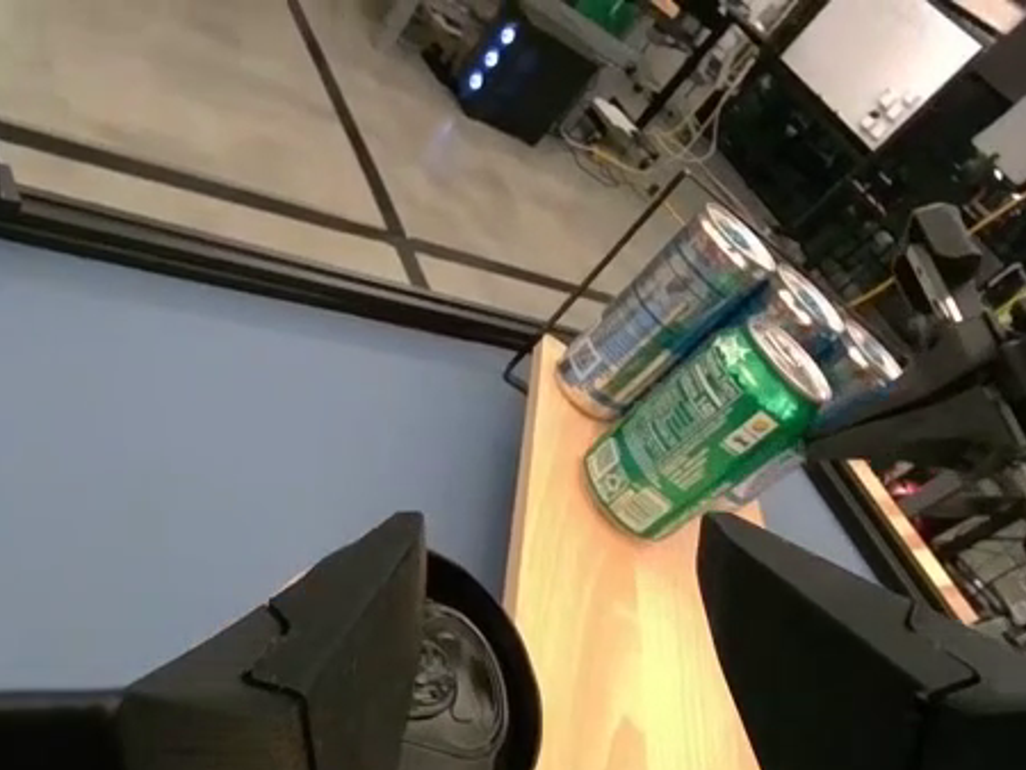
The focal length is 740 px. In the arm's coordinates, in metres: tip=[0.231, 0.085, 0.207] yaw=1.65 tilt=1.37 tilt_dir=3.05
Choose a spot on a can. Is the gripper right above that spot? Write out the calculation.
Can: at (454, 693)
Spot straight below the gripper: below the image
Offset right in the image ≈ 0.011 m
Offset up in the image ≈ 0.002 m
Image right, in the arm's axes = (cos(yaw), sin(yaw)) = (cos(1.65), sin(1.65)) = (-0.079, 0.997)
Image up, in the arm's axes = (-sin(yaw), cos(yaw)) = (-0.997, -0.079)
Move = offset right · image right + offset up · image up = 0.011 · (-0.079, 0.997) + 0.002 · (-0.997, -0.079) = (-0.003, 0.011) m
Goal = tip + move = (0.231, 0.085) + (-0.003, 0.011) = (0.228, 0.096) m
Distance to move = √((-0.003)² + 0.011²) = 0.011 m
Lined up (within 0.02 m)? 0.011 < 0.02, so yes
